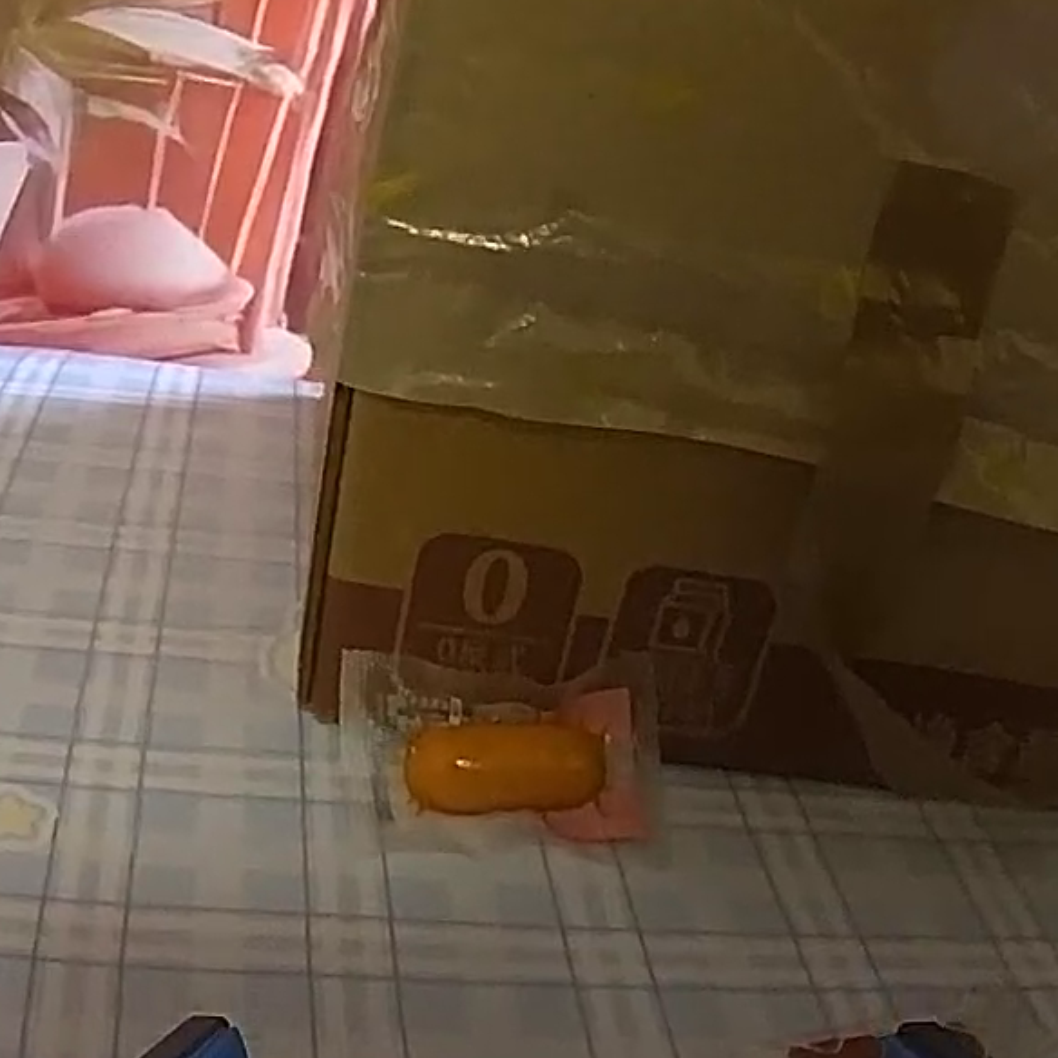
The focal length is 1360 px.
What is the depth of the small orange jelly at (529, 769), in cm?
29.8
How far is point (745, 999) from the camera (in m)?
0.268
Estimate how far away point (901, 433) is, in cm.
26.9
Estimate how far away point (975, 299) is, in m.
0.253
